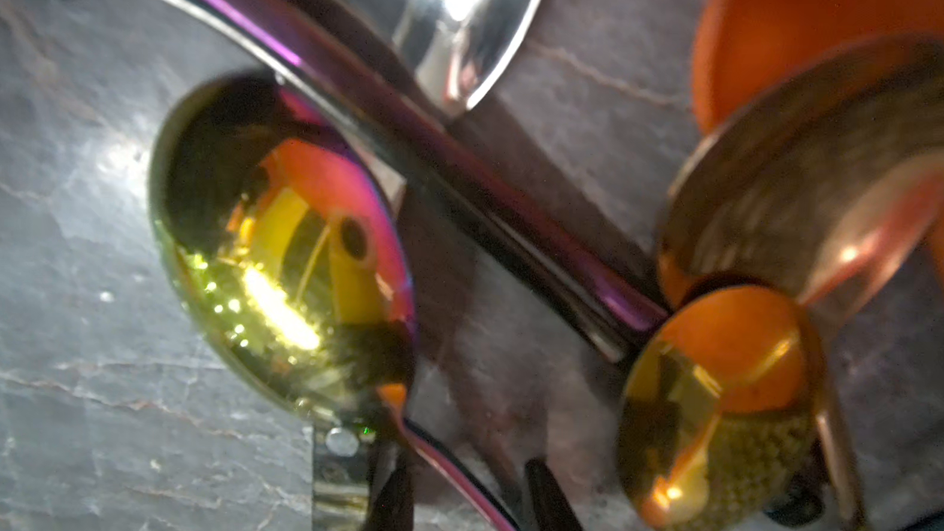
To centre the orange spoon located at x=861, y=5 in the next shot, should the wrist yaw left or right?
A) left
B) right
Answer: B)
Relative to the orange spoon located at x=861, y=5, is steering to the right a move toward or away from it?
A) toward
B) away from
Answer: A)
